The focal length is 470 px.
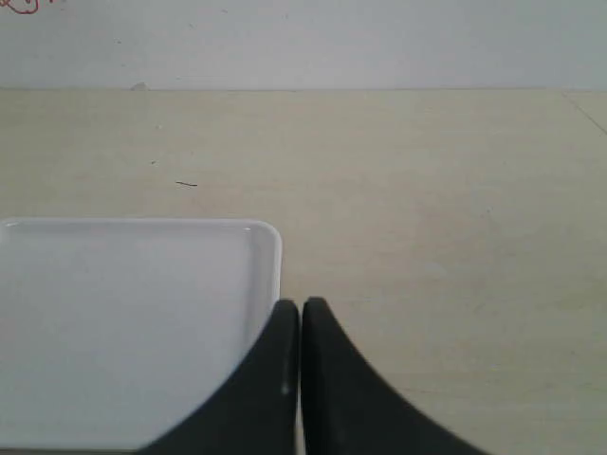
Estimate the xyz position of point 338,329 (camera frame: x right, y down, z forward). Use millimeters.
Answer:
(7, 25, 98)

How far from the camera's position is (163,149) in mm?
525

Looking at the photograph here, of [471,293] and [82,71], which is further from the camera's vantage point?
[82,71]

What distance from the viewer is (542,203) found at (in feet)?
1.46

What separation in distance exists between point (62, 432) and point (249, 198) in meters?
0.24

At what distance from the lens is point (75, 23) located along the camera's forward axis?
606mm

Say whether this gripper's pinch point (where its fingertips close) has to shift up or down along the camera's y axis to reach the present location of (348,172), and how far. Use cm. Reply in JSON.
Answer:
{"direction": "up", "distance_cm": 7.0}

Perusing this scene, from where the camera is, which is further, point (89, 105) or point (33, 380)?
point (89, 105)

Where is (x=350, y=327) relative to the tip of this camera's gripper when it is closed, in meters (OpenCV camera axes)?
(0.034, 0.051, 0.208)

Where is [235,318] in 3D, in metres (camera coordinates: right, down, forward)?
(-0.048, 0.080, 0.339)

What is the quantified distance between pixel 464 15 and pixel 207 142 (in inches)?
14.20

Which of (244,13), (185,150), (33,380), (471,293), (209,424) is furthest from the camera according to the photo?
(244,13)

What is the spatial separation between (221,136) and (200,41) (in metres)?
0.16

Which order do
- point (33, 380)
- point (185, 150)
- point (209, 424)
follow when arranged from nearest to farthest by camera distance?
point (209, 424), point (33, 380), point (185, 150)

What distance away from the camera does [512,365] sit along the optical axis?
1.000 feet

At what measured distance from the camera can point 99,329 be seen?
1.082 feet

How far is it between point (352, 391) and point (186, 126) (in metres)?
0.53

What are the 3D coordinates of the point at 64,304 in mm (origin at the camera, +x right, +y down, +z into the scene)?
(-175, 70, 347)

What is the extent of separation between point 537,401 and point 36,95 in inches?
26.50

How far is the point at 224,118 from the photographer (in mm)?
589

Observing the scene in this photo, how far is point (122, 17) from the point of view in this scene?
60.2cm

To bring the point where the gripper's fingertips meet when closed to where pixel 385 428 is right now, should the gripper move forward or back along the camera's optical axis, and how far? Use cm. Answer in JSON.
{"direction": "back", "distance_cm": 5.5}

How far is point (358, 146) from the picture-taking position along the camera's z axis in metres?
0.53

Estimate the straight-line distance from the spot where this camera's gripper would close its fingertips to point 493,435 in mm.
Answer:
209

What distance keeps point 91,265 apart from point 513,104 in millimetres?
544

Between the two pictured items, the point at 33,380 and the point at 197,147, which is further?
the point at 197,147

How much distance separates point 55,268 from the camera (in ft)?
1.23
